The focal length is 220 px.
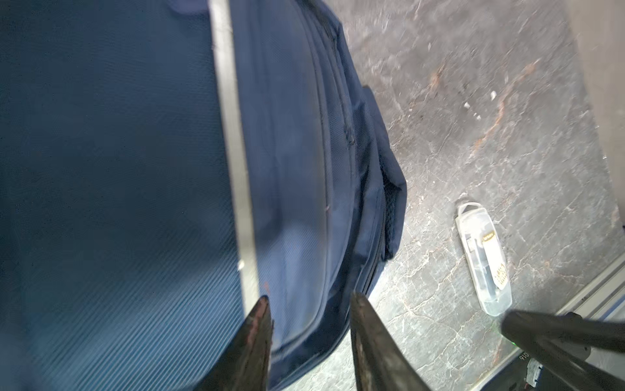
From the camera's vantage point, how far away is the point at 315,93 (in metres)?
0.133

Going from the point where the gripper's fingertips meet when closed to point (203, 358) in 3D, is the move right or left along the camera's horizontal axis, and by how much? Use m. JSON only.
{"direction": "left", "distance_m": 0.056}

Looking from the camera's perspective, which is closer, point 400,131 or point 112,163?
point 112,163

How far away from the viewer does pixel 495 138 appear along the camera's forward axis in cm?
29.6

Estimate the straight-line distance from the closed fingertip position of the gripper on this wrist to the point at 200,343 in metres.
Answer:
0.065

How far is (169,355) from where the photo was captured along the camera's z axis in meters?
0.108

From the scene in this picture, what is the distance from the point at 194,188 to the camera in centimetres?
11.1

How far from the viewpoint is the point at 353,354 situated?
0.266 ft

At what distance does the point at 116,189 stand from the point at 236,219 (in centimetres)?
5.4

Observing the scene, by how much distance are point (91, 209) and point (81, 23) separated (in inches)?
3.08

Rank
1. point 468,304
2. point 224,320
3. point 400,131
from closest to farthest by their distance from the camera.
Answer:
1. point 224,320
2. point 400,131
3. point 468,304

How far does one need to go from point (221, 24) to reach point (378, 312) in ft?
0.944

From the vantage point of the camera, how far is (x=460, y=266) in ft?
0.934

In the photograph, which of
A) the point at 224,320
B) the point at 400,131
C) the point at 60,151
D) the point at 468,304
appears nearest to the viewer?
the point at 60,151

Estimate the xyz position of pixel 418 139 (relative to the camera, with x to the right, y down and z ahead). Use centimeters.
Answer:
(12.9, -5.4, 26.7)

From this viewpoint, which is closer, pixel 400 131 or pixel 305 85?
pixel 305 85

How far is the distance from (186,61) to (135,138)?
0.044 meters

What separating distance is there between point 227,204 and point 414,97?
0.250 metres

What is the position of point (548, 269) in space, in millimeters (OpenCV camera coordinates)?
(350, 114, 323)

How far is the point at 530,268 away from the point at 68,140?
0.490m

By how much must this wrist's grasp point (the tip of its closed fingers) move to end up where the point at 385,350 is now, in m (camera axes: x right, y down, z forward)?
(0.021, -0.008, -0.033)

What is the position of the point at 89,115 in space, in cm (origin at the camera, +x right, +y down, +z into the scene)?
(-9.8, -2.9, 9.6)

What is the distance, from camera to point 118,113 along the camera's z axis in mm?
100

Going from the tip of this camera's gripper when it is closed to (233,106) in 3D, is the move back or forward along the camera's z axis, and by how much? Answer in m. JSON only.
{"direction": "forward", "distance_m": 0.021}

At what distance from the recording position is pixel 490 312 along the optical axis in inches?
11.68

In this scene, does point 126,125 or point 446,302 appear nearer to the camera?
point 126,125

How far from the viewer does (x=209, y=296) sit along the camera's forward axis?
0.114m
